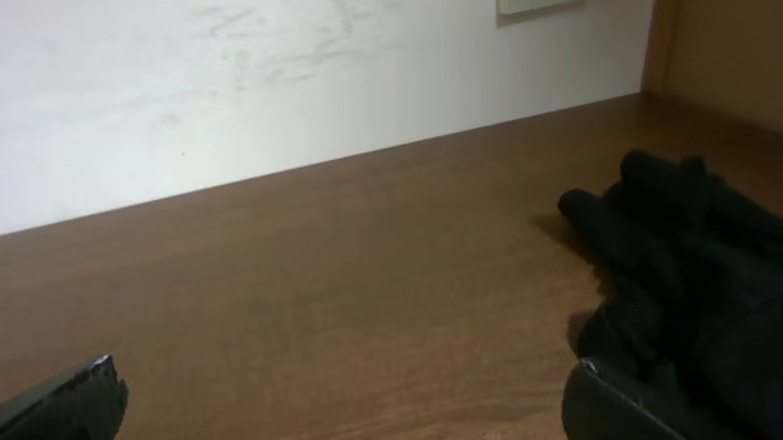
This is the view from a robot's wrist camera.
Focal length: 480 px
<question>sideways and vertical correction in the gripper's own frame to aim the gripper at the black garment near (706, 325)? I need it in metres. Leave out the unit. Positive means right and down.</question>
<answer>[+0.198, +0.097]</answer>
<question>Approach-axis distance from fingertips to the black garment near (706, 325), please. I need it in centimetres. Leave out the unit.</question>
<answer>13.9</answer>
